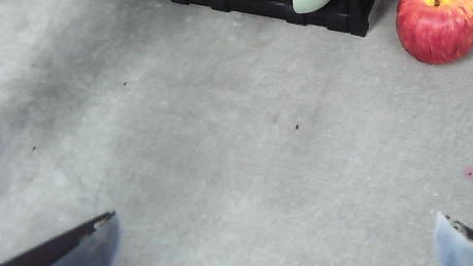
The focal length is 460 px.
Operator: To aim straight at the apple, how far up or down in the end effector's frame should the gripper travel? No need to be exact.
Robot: 1 inch up
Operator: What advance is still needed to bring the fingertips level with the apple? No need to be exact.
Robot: 11 inches
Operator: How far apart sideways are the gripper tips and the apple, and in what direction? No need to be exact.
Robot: 5 inches right
